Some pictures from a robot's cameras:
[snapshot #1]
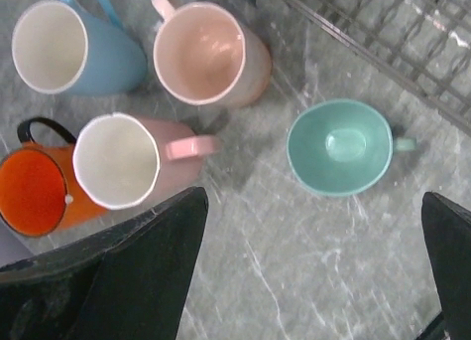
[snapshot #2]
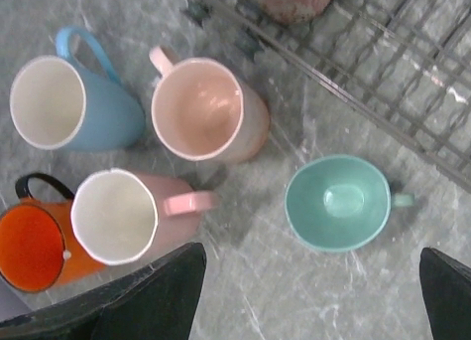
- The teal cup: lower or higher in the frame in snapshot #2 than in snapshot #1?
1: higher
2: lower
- 2
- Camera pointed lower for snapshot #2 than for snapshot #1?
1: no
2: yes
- 1
